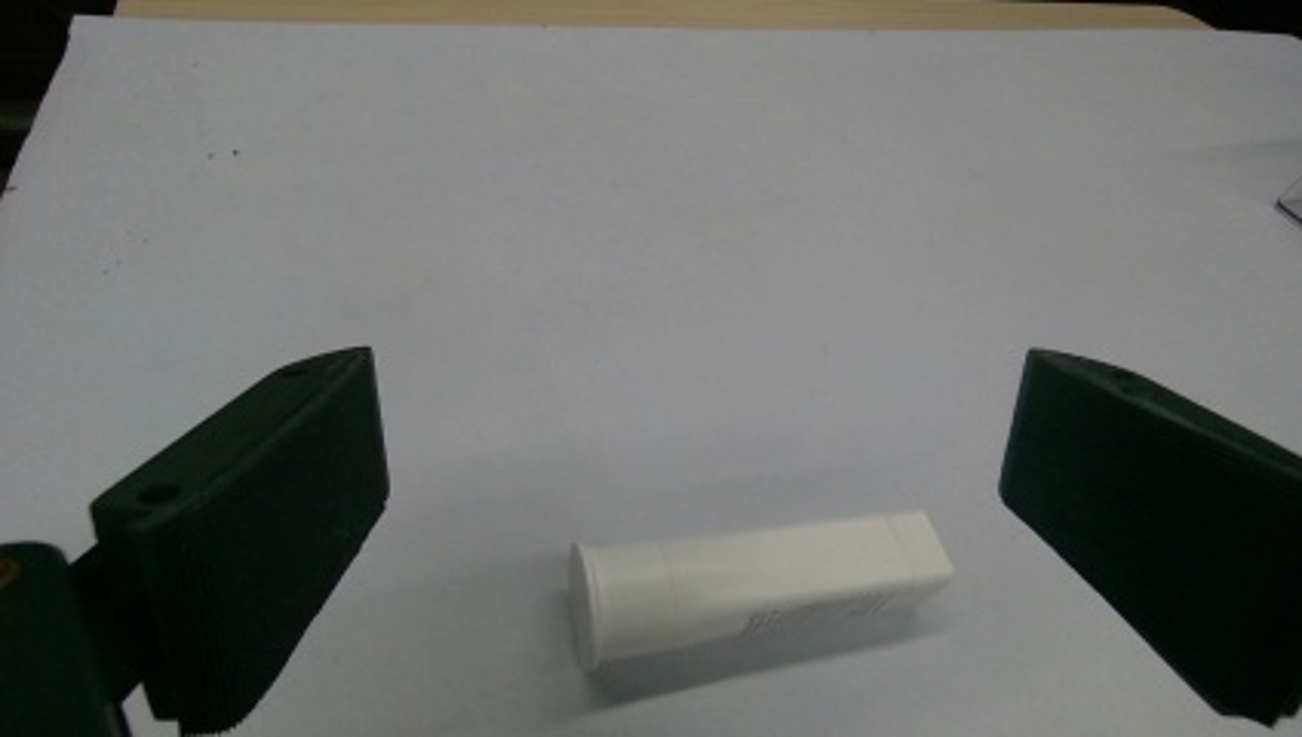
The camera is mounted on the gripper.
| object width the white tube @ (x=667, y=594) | 0.022 m. |
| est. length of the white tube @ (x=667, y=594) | 0.091 m. |
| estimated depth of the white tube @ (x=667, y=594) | 0.142 m. |
